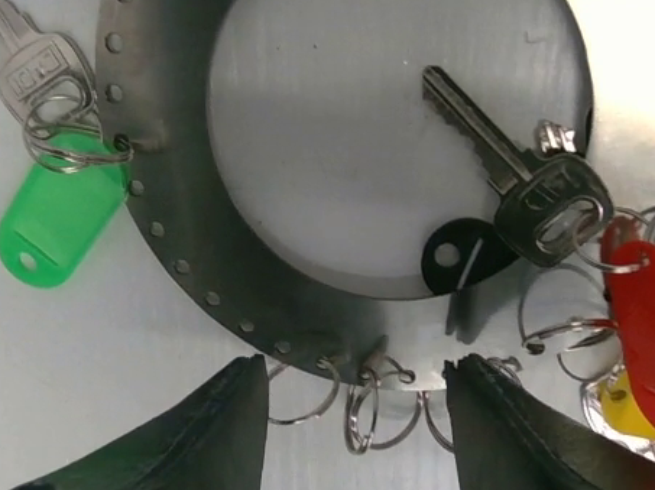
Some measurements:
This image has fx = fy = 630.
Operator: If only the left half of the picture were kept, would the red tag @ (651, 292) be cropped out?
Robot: yes
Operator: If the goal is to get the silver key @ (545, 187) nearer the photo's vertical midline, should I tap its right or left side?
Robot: right
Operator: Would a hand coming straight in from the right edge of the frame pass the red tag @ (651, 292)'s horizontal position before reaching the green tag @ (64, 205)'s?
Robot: yes
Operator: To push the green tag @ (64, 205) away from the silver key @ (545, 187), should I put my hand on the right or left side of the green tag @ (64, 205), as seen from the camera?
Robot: right
